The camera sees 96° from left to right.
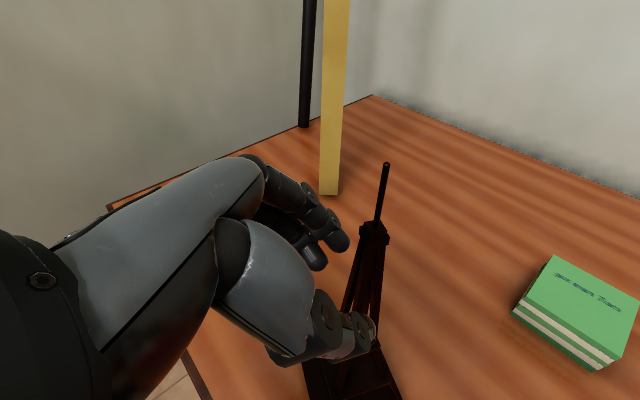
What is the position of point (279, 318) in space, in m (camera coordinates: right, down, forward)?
(-0.013, 0.037, 0.090)

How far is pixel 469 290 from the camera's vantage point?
387mm

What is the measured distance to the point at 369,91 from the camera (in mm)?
895

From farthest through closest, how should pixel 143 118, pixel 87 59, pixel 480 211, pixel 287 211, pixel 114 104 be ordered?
pixel 143 118, pixel 114 104, pixel 87 59, pixel 480 211, pixel 287 211

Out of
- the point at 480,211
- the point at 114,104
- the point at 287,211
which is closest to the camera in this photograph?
the point at 287,211

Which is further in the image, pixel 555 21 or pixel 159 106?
pixel 159 106

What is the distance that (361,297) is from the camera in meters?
0.181

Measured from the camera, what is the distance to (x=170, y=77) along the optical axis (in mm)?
692

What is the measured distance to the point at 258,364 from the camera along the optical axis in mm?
322

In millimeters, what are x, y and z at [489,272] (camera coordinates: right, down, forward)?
(238, 102, 407)

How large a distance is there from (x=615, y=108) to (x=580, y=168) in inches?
4.84

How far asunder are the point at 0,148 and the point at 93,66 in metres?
0.233

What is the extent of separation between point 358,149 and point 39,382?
630 mm

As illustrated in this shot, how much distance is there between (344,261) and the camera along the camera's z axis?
423 mm

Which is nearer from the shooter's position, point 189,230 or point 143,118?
point 189,230

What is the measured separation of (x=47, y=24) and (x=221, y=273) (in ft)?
2.348

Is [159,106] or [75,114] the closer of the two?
[75,114]

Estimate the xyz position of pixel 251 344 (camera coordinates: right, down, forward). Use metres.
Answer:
(-0.080, 0.168, 0.338)

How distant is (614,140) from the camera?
0.524 meters

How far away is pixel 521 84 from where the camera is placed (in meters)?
0.591

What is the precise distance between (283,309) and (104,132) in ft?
2.512

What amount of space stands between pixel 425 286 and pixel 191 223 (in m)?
0.379

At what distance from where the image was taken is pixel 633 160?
0.517 m
